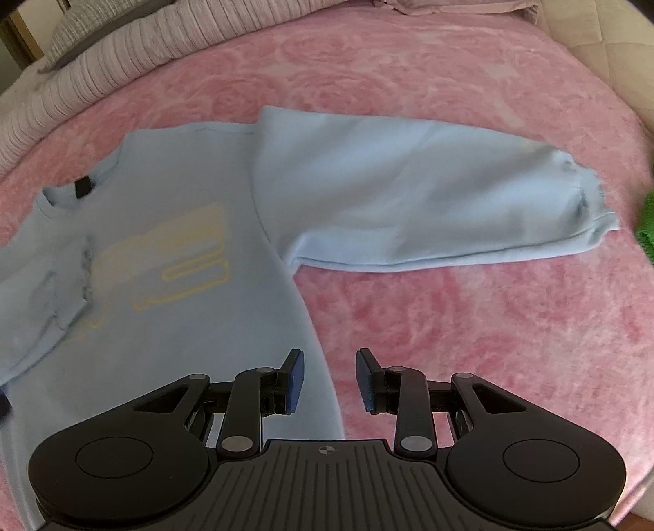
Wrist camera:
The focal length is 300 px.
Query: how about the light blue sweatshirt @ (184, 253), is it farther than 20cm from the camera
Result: Yes
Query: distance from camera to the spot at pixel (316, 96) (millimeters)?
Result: 304mm
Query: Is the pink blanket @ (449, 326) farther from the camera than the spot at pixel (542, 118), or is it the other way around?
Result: The spot at pixel (542, 118)
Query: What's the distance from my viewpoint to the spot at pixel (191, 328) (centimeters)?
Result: 22.2cm
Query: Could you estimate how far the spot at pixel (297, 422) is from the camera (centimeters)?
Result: 19.0cm
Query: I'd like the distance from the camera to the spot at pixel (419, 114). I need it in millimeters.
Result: 288mm
